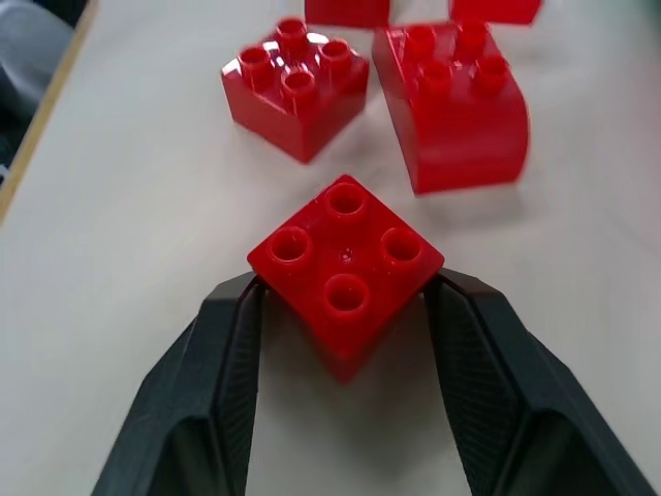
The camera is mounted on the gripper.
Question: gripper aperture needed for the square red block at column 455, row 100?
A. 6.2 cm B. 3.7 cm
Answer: B

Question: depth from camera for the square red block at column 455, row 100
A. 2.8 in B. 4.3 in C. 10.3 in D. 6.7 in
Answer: B

